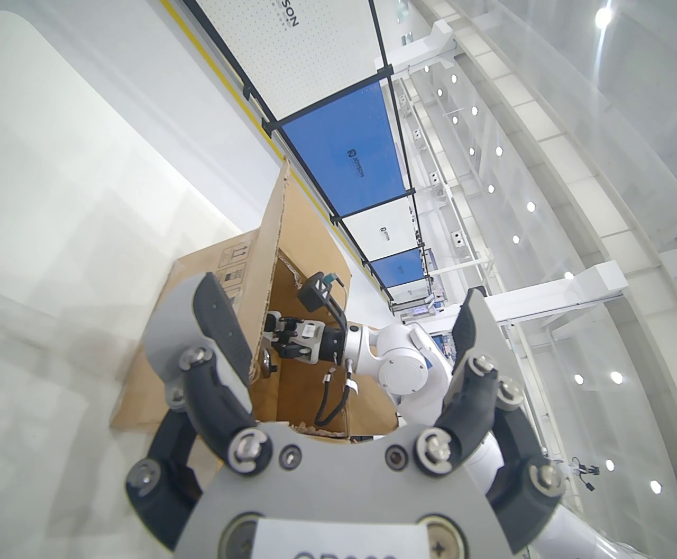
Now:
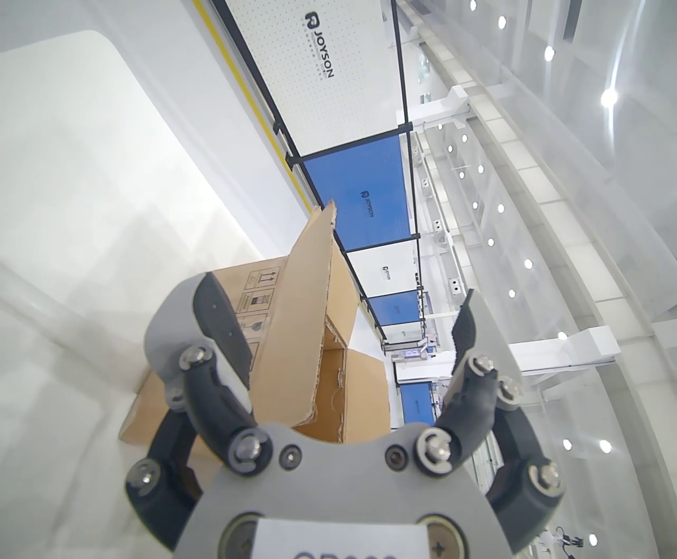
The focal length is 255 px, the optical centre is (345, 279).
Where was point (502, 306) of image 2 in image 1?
[506, 253]
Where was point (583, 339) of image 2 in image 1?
[590, 276]
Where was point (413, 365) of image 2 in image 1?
[423, 321]
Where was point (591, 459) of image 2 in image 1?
[603, 391]
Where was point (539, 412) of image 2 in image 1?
[550, 352]
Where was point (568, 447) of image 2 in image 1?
[580, 381]
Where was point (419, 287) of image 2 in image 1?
[420, 244]
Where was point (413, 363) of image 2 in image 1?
[423, 320]
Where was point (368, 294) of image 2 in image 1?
[369, 258]
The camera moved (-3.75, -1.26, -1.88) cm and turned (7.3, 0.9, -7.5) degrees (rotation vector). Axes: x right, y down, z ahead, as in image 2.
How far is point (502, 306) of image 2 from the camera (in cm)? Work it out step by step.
Match in image 1: (506, 253)
Lens distortion: small
With the camera's turn undone = (506, 253) rotated by (-7.3, -0.9, 7.5) degrees = (500, 306)
Parallax in x = 500 - 502 = -2 px, too small to triangulate
Estimated depth ≈ 634.0 cm
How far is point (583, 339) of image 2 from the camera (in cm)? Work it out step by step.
Match in image 1: (590, 276)
Lens distortion: too large to triangulate
Estimated depth ≈ 444.3 cm
